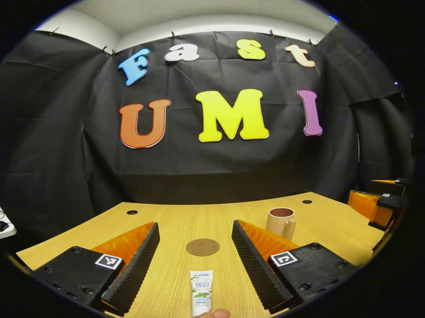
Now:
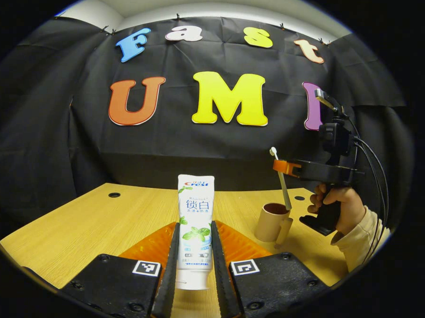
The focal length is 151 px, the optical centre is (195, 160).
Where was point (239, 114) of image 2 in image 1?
[242, 130]
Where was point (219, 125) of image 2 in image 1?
[224, 142]
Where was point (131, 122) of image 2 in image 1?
[142, 145]
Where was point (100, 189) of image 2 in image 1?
[118, 208]
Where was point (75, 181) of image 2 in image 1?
[93, 201]
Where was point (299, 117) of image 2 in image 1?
[298, 125]
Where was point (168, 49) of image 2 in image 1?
[168, 71]
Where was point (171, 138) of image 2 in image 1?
[182, 157]
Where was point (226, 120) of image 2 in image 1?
[230, 137]
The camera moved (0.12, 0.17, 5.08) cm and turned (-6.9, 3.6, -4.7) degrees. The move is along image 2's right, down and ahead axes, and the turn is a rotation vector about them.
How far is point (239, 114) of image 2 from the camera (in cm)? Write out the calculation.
Same point in image 1: (242, 130)
Lens distortion: too large to triangulate
Depth ≈ 62.5 cm
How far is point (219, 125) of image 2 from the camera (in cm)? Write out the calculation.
Same point in image 1: (224, 142)
Lens distortion: too large to triangulate
Depth ≈ 63.8 cm
